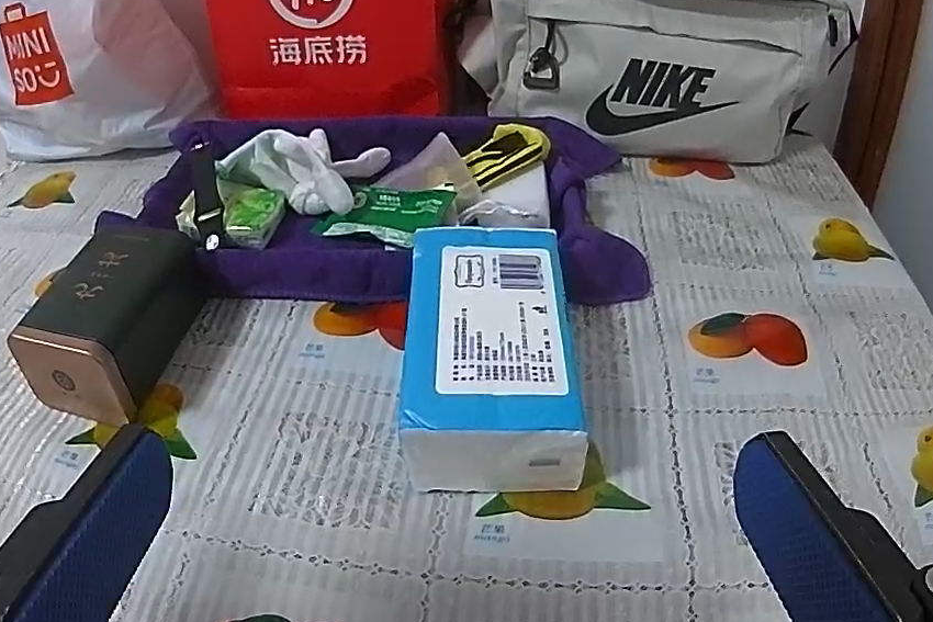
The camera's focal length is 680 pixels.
> Does the blue tissue pack have a width larger than 10 cm?
No
> To bring the blue tissue pack to the white glove, should the robot move it toward the left or the right side of the image?
Left
> In the picture, would the blue tissue pack be moved right or left to get to the purple towel at pixel (303,263)?
Left
> To get the green sachet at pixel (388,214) to the blue tissue pack, which way does it have to go in the frame: down or up?
Down
> The blue tissue pack is the goal; which way does the green sachet move relative to the camera: farther or closer?
Closer
> Looking at the white glove, would the blue tissue pack have to come closer to the camera or go farther from it to end up there?
Farther
> Which way does the purple towel at pixel (303,263) have to go in the picture to reach the blue tissue pack? Up or down?
Down
